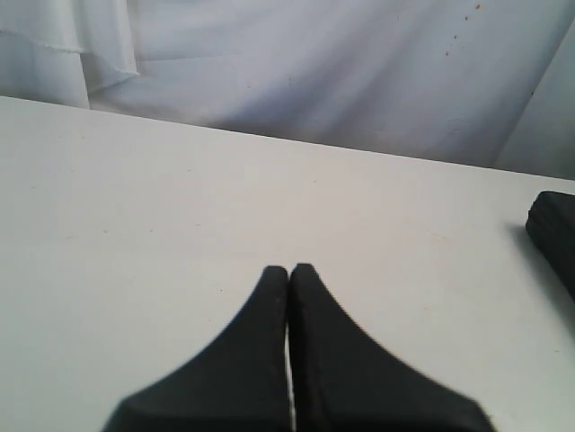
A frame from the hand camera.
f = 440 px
the point at <95, 298> depth value	364 millimetres
the point at <235, 49> distance from viewpoint	802 millimetres
distance from camera to the point at <260, 377>	64 millimetres
the point at <95, 298>–the point at <233, 159> distance	295 millimetres
true distance the point at <193, 202> to the point at <489, 382>	338 millimetres
extra camera distance the point at <233, 159> compared to the point at <489, 382>	265 millimetres
camera depth of the point at <193, 202>	508 millimetres
